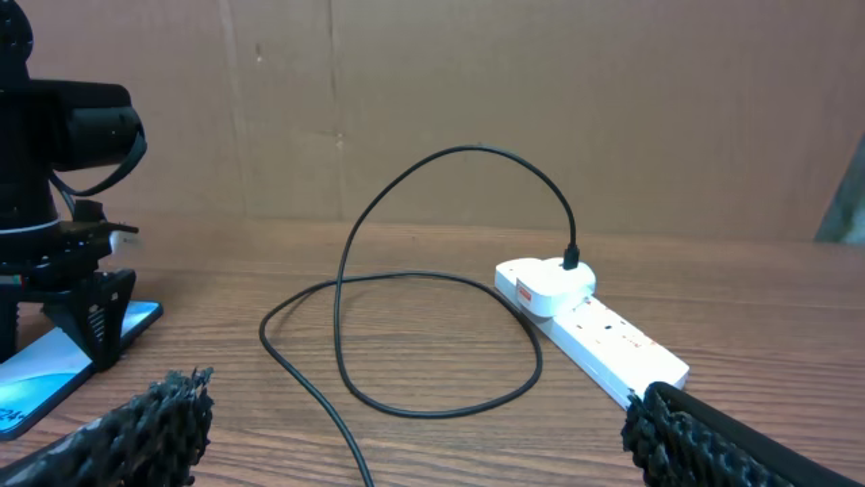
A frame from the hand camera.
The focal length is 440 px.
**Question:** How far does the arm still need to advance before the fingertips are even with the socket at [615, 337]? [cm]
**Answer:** About 23.0 cm

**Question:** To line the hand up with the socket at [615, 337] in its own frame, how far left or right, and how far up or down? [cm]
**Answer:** 15.5 cm right; 15.3 cm down

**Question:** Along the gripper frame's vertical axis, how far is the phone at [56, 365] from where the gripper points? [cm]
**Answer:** 16.6 cm down

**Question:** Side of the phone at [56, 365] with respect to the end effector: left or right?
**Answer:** Left

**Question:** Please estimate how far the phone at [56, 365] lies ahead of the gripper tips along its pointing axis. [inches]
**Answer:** About 8.0 in

